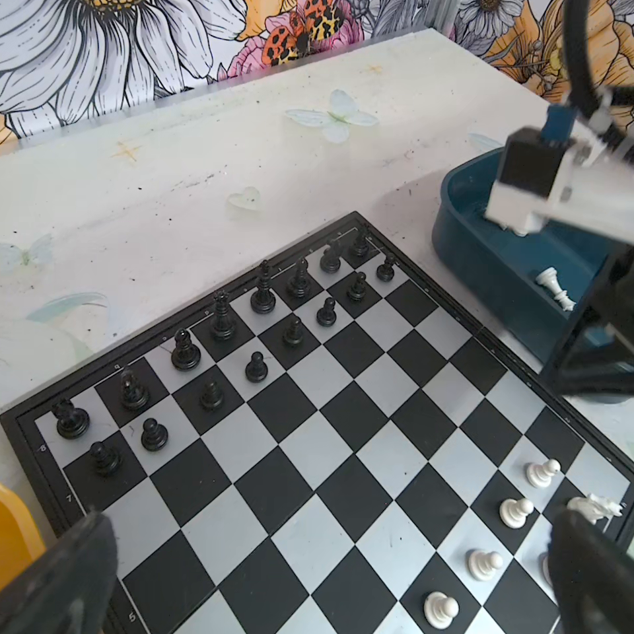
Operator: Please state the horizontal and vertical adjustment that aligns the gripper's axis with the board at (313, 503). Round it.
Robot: Left by 1 centimetre, then down by 15 centimetres
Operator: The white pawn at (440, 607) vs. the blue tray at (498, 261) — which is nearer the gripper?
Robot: The white pawn
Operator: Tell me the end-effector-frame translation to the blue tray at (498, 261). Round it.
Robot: Right by 14 centimetres, then down by 6 centimetres, then forward by 28 centimetres
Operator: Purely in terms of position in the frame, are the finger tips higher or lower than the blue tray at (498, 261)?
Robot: Lower
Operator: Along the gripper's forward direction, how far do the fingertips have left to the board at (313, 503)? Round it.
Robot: ~13 centimetres
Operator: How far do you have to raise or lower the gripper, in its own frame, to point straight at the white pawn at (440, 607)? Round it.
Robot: Down by 17 centimetres
